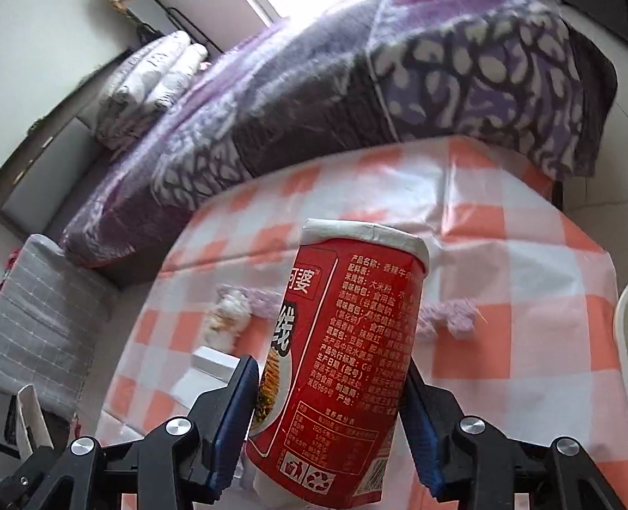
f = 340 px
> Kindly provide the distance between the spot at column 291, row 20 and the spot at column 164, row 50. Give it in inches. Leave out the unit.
31.0
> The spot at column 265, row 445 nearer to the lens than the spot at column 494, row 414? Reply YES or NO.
YES
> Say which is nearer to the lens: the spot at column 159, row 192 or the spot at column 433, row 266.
spot at column 433, row 266
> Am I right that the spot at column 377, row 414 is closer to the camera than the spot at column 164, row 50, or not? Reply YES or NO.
YES
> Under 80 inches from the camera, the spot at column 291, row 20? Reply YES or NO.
YES
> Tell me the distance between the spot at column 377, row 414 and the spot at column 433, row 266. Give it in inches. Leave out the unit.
7.4
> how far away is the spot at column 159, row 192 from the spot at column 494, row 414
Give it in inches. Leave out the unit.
28.9
